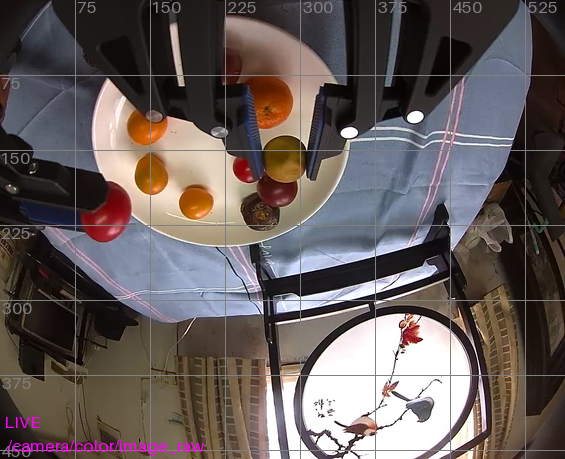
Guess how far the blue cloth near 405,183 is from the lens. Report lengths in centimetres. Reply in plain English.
Relative to the camera, the blue cloth near 405,183 sits at a depth of 25.4 cm.
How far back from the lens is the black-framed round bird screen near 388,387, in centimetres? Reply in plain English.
The distance between the lens and the black-framed round bird screen near 388,387 is 23.1 cm.
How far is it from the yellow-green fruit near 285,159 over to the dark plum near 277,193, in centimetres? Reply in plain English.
Measured point to point, the yellow-green fruit near 285,159 and the dark plum near 277,193 are 9.9 cm apart.
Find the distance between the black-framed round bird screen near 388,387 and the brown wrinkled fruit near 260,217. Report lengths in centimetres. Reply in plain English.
The black-framed round bird screen near 388,387 and the brown wrinkled fruit near 260,217 are 31.1 cm apart.
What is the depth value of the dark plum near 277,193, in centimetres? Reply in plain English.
The z-distance from the camera to the dark plum near 277,193 is 21.1 cm.
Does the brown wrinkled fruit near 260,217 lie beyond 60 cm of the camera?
No.
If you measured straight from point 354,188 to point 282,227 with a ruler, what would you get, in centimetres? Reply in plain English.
The distance of point 354,188 from point 282,227 is about 10.8 cm.
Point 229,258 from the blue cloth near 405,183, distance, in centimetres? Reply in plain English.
A string stretched from point 229,258 to the blue cloth near 405,183 would measure 30.5 cm.
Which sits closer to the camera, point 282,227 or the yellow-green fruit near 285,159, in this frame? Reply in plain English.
Between point 282,227 and the yellow-green fruit near 285,159, the one more in the foreground is the yellow-green fruit near 285,159.
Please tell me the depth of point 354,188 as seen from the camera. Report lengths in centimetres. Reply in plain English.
Measured from the camera, point 354,188 is 27.3 cm away.
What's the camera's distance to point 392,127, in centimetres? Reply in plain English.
Point 392,127 appears at a camera distance of 20.2 cm.
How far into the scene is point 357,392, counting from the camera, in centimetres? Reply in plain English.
The range from the camera to point 357,392 is 24.3 cm.
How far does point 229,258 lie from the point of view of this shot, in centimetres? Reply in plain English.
The z-distance from the camera to point 229,258 is 36.7 cm.
